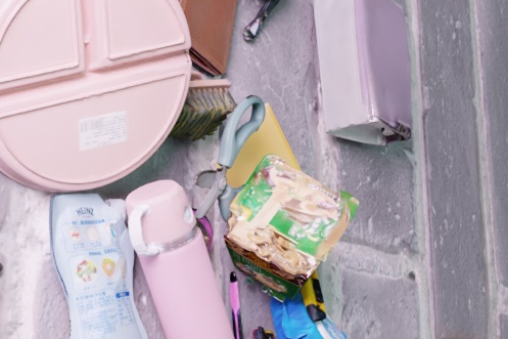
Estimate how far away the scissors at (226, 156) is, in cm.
100.3
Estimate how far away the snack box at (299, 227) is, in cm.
102.6
